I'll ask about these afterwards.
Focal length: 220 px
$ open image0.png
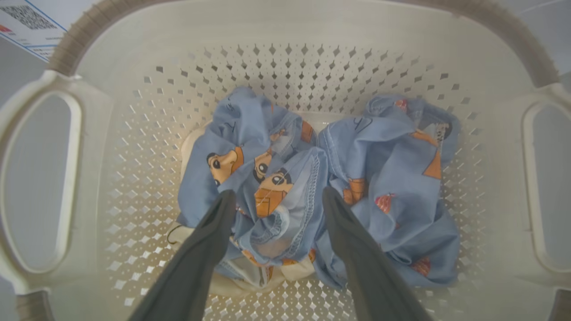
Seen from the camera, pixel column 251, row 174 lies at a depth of 6.3 inches.
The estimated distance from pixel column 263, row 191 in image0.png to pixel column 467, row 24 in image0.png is 6.4 inches.
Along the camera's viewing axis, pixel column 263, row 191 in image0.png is 6.0 inches out.
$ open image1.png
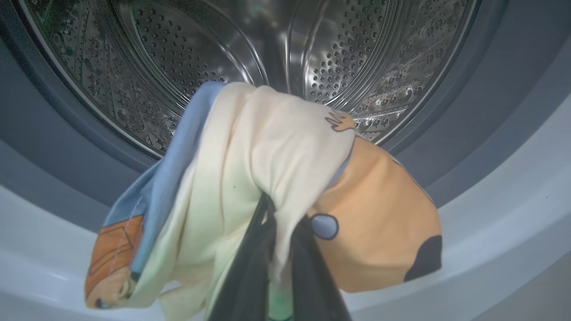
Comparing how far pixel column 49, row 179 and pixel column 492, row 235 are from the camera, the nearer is pixel column 49, row 179.
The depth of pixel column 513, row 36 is 3.8 inches.
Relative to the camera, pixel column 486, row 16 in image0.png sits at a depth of 4.6 inches.
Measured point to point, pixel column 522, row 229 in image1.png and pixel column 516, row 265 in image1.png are 1.5 inches apart.
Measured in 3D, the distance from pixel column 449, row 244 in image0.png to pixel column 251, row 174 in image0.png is 5.9 inches.
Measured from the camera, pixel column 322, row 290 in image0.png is 7.8 inches away.
